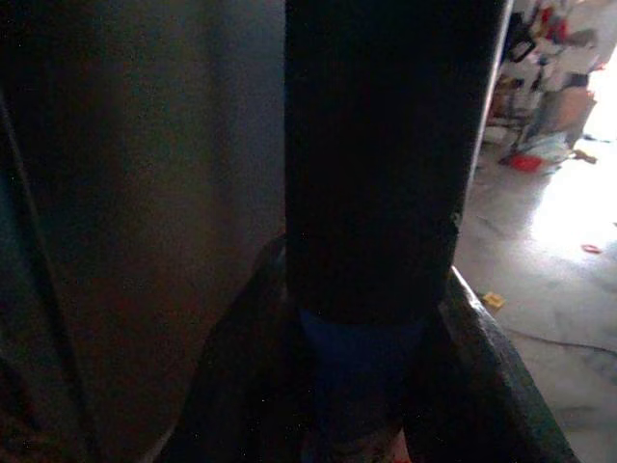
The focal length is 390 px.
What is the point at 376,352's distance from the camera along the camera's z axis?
60 millimetres

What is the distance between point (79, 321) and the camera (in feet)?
1.79

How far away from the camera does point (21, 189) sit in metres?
0.43

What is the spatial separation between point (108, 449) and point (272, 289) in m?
0.79

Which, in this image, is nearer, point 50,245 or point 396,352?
point 396,352

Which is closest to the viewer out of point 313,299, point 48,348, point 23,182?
point 313,299

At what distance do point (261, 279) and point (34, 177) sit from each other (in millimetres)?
481

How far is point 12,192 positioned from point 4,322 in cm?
30.6

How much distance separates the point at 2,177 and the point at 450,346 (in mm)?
507

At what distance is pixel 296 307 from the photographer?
0.204 ft

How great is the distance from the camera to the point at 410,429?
7.0 cm

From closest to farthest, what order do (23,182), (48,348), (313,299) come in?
(313,299)
(23,182)
(48,348)

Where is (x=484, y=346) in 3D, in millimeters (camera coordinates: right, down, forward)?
(27, 19, 61)

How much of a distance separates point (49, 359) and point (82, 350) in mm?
63

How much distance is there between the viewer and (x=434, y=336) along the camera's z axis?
0.06 meters

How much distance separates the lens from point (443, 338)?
62 millimetres

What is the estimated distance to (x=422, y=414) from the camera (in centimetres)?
6.6

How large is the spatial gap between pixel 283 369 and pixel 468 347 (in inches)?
1.12

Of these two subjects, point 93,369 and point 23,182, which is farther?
point 93,369

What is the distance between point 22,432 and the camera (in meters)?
0.75

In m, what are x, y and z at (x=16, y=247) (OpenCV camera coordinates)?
(-0.355, 0.025, 0.473)

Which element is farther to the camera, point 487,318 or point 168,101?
point 168,101

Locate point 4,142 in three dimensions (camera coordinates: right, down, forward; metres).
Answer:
(-0.316, -0.087, 0.404)
